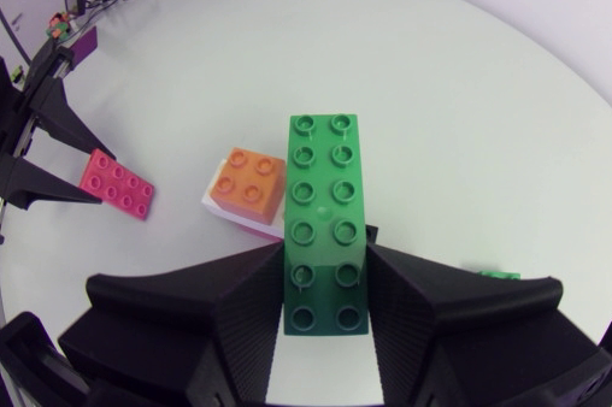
farther object (the orange brick at (247, 190) | the green brick at (324, 230)):
The orange brick
the green brick at (324, 230) width (real):
3.1 centimeters
real distance the green brick at (324, 230) to the orange brick at (247, 190):
4.8 centimeters
